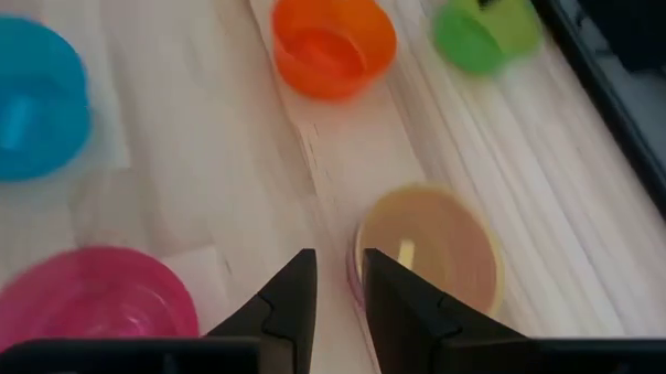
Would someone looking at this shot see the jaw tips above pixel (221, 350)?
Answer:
yes
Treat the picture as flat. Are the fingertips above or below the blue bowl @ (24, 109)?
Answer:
below
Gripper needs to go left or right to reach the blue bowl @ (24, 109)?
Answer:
left
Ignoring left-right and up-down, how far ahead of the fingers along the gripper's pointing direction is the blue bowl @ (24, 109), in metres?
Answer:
0.183
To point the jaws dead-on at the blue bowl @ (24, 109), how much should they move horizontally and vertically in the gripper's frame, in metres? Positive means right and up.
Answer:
(-0.231, 0.026)
